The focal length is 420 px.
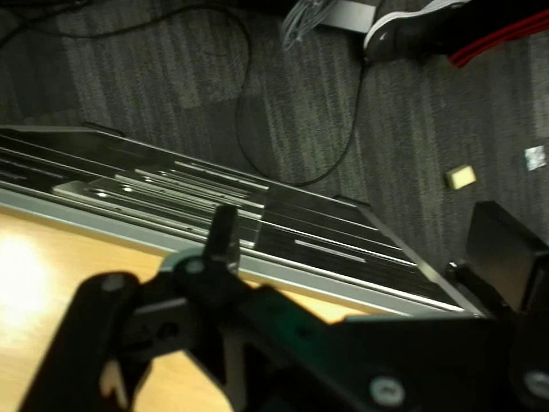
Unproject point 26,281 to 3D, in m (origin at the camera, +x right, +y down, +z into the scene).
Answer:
(-0.261, 0.079, 0.456)

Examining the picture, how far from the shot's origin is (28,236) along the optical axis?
1.485 ft

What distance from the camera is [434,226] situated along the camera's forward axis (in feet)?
4.110

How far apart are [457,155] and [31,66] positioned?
1.258 m

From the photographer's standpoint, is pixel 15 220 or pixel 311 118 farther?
pixel 311 118

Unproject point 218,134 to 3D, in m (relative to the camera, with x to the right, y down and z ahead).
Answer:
(-0.162, -0.208, 1.230)

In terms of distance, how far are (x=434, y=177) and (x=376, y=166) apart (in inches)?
7.01

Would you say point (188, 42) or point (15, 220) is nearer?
point (15, 220)

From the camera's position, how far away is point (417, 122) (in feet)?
3.960

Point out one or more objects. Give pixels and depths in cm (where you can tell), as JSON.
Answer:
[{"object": "carpeted floor", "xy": [305, 121], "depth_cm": 120.8}, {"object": "dark shoe", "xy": [399, 43]}]

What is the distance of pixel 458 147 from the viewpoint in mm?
1215

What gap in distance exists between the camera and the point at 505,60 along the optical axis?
1.172m

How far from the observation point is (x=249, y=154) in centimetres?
123.3

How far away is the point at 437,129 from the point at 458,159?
0.115m

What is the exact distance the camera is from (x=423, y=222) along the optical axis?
1.251 m

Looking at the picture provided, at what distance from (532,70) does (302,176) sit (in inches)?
28.74

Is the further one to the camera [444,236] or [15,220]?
[444,236]

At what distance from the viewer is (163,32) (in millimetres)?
1195
